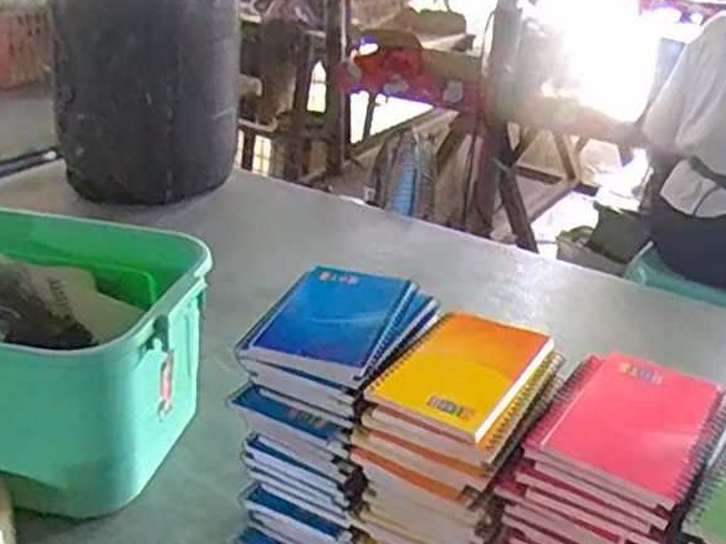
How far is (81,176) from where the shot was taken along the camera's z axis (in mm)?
1495

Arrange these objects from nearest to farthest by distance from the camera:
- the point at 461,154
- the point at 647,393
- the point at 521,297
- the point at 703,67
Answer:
the point at 647,393, the point at 521,297, the point at 703,67, the point at 461,154

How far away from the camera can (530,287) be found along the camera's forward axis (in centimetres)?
122.4

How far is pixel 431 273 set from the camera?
1.251 metres

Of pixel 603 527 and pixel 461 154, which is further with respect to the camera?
pixel 461 154

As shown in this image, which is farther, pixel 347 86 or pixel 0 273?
pixel 347 86

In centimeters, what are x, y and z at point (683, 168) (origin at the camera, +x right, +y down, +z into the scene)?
(72.6, -23.5, 184.5)

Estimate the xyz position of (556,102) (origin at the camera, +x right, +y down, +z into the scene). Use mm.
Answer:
(548, -481, 2309)

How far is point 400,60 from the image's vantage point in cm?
275.7

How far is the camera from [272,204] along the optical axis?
57.84 inches

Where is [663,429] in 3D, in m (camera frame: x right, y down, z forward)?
(0.187, 0.098, 0.506)

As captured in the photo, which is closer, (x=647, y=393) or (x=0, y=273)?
(x=647, y=393)

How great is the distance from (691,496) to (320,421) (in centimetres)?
24.2

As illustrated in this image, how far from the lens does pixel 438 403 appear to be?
0.522 metres

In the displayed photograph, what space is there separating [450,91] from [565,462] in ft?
7.457

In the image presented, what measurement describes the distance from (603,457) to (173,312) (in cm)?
40.0

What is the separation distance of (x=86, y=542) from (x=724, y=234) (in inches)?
60.86

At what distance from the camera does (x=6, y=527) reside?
0.678 metres

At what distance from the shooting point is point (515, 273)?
1244mm

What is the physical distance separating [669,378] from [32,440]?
542mm

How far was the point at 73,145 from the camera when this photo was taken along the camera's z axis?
1.543m

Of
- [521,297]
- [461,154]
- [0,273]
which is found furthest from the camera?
[461,154]

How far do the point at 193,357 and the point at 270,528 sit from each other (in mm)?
213
